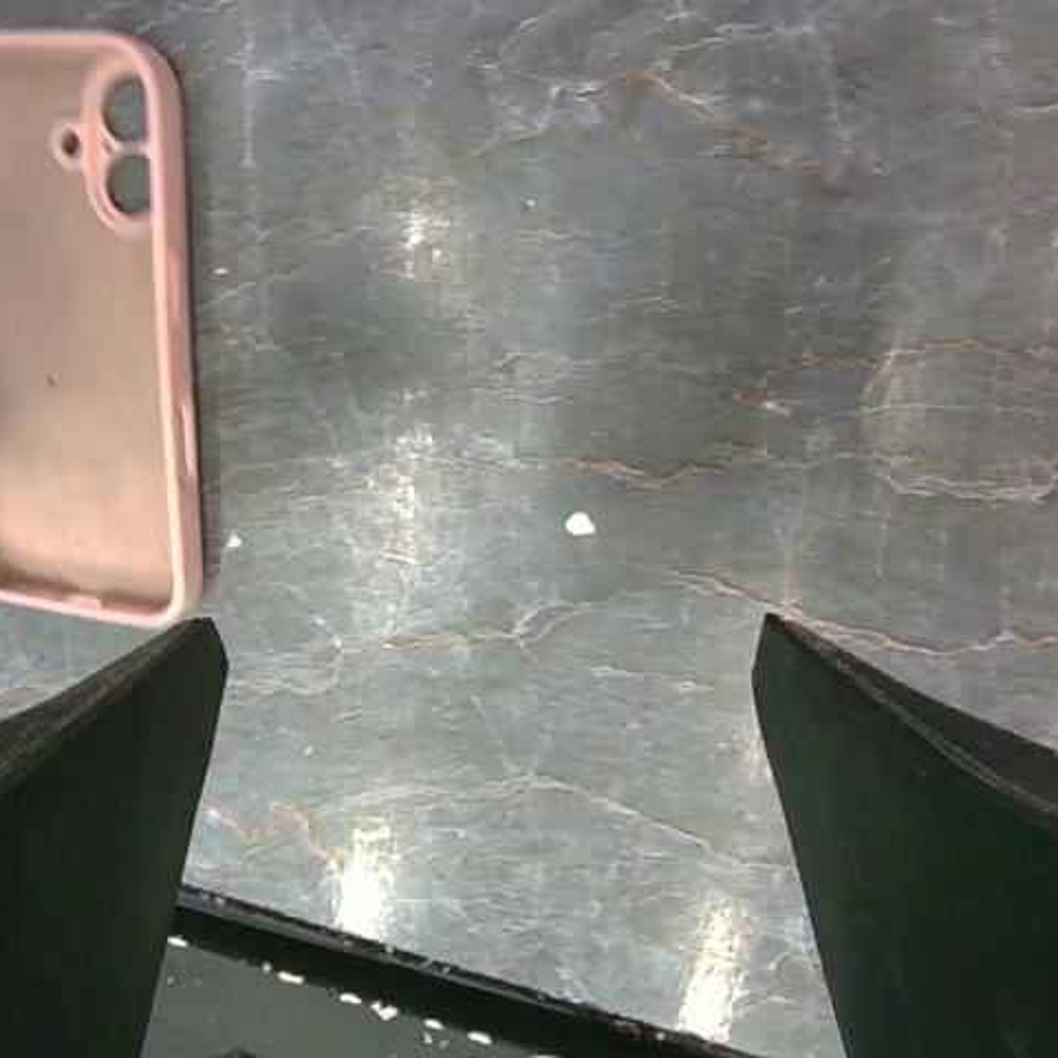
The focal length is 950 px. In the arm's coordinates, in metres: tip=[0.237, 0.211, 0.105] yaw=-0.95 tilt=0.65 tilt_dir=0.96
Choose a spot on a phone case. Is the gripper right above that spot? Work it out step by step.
Phone case: at (51, 274)
Going straight down, the gripper lands at: (585, 498)
Offset right in the image ≈ -0.146 m
Offset up in the image ≈ 0.056 m
Image right, in the arm's axes = (cos(yaw), sin(yaw)) = (cos(-0.95), sin(-0.95)) = (0.582, -0.813)
Image up, in the arm's axes = (-sin(yaw), cos(yaw)) = (0.813, 0.582)
Move = offset right × image right + offset up × image up = -0.146 × (0.582, -0.813) + 0.056 × (0.813, 0.582) = (-0.039, 0.151) m
Target = tip + move = (0.237, 0.211) + (-0.039, 0.151) = (0.198, 0.362) m
Length of the move = √((-0.039)² + 0.151²) = 0.156 m
Lined up (within 0.02 m)? 0.156 ≥ 0.02, so no
